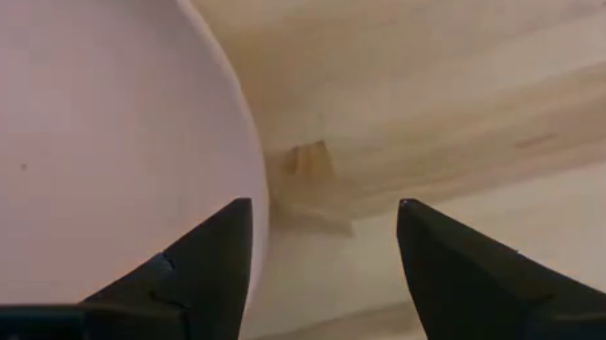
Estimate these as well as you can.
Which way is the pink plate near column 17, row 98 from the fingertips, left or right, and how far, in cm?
left 10.2 cm

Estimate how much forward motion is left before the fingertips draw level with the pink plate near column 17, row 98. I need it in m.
0.044 m

